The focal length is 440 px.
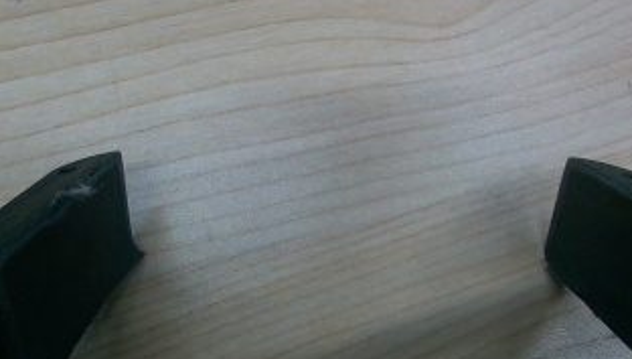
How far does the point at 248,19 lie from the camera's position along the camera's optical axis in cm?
12.3

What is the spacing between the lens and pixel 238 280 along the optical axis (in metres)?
0.096

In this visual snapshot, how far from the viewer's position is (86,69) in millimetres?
114

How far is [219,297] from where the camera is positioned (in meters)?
0.095

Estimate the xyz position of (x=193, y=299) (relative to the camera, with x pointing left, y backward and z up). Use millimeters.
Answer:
(26, -95, -26)

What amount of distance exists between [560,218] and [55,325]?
8.9 centimetres

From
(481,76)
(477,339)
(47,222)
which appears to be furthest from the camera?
(481,76)

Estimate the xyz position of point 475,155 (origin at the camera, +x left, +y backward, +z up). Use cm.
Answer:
(-3.9, -11.0, 0.6)

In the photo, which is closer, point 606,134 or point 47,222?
point 47,222

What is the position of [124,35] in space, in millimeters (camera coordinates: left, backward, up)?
(54, -119, 40)

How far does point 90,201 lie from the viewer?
0.235 feet

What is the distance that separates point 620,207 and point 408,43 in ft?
0.225

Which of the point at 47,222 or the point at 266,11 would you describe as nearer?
the point at 47,222

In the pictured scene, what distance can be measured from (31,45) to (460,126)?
0.386 ft

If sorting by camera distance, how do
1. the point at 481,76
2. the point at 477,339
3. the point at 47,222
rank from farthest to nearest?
the point at 481,76 → the point at 477,339 → the point at 47,222

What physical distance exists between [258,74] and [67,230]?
0.065m

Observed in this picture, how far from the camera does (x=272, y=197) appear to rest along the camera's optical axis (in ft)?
0.340

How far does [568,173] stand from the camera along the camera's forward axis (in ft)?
0.272

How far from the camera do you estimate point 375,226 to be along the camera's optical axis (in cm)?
10.2

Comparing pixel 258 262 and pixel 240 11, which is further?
pixel 240 11

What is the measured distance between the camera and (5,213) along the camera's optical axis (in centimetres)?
6.4

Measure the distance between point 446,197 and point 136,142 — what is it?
7.7 cm
